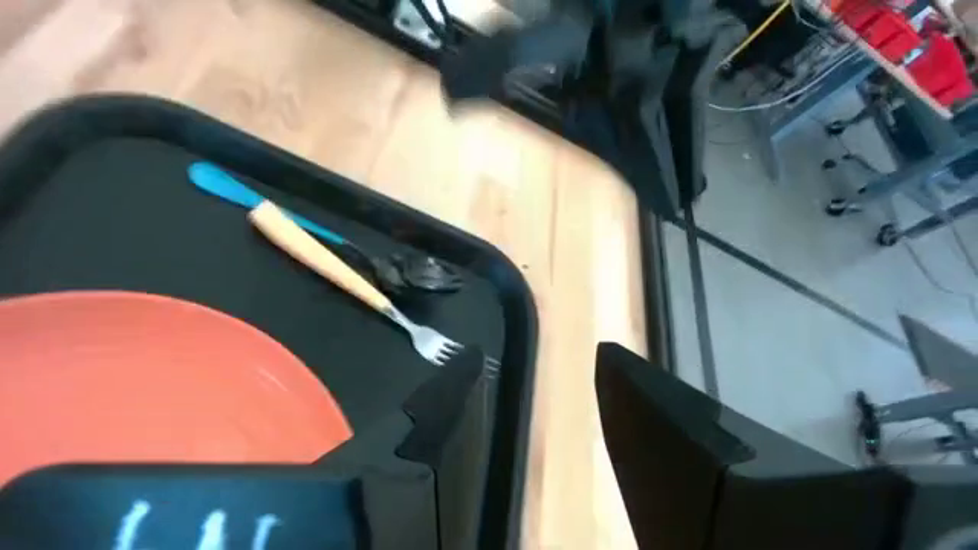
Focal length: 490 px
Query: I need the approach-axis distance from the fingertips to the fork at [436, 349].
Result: ~225 mm.
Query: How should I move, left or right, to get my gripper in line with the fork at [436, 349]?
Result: Left.
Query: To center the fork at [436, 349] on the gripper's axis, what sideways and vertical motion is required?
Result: Left 52 mm / down 121 mm.
